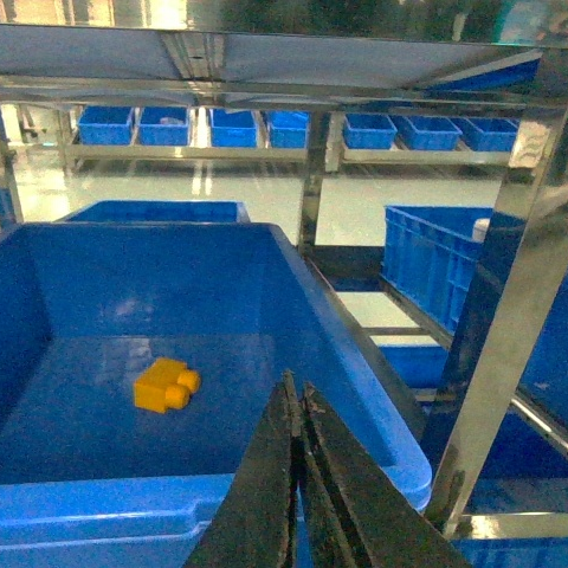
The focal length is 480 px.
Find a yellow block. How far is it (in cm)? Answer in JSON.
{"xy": [167, 383], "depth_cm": 53.5}
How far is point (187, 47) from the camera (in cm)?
29.6
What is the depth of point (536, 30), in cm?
22.5
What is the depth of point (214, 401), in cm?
55.5
